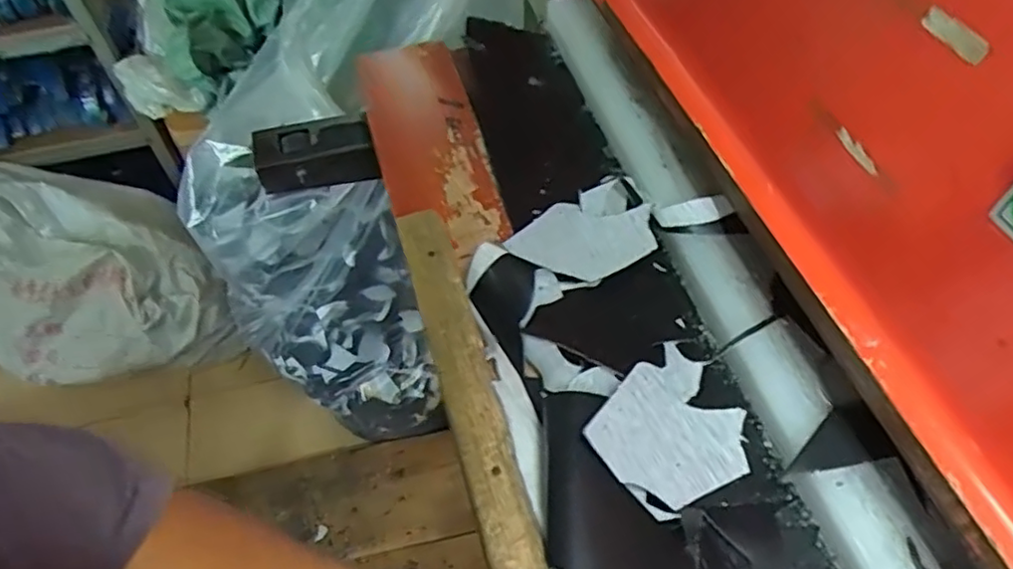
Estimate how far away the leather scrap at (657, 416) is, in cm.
48.9
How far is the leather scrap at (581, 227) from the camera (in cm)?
61.0
